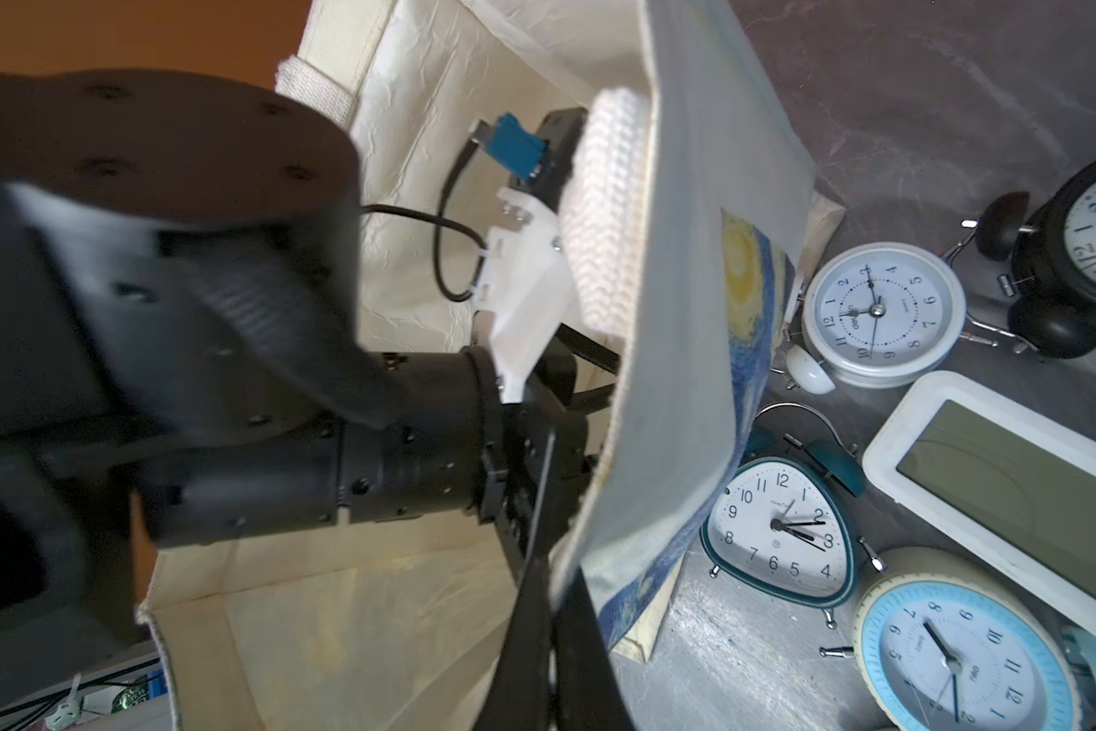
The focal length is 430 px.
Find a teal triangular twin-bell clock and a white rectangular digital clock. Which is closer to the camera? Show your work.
Teal triangular twin-bell clock: pixel (781, 534), depth: about 26.7 cm
White rectangular digital clock: pixel (1041, 495), depth: about 20.6 cm
Comparison: 20.6 < 26.7
Closer: white rectangular digital clock
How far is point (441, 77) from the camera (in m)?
0.210
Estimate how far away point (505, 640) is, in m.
0.072
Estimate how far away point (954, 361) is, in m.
0.265
